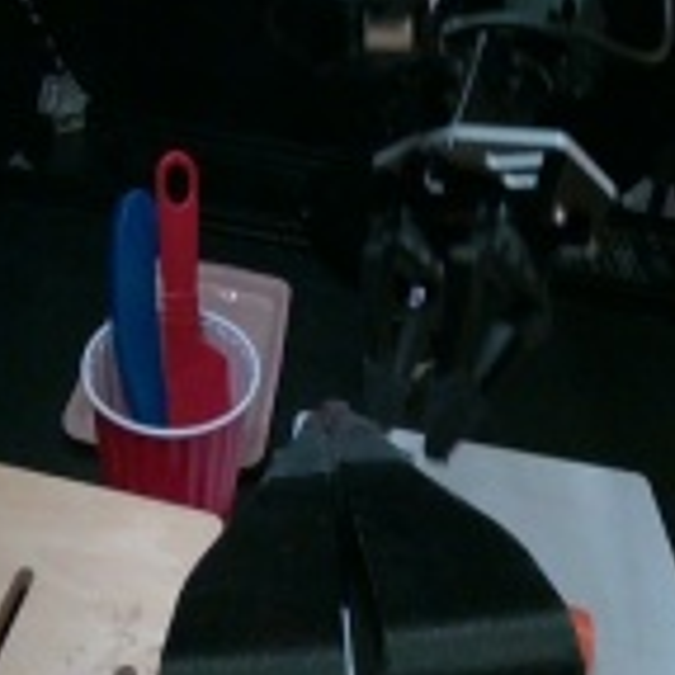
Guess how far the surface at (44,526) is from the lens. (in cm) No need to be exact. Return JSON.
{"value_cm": 33}
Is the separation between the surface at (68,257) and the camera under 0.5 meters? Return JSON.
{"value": false}
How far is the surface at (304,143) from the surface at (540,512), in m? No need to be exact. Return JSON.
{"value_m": 0.57}
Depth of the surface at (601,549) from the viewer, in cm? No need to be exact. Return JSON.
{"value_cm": 53}
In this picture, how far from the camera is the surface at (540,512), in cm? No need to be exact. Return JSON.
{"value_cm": 55}
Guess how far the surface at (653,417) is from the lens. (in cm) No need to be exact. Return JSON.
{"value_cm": 67}
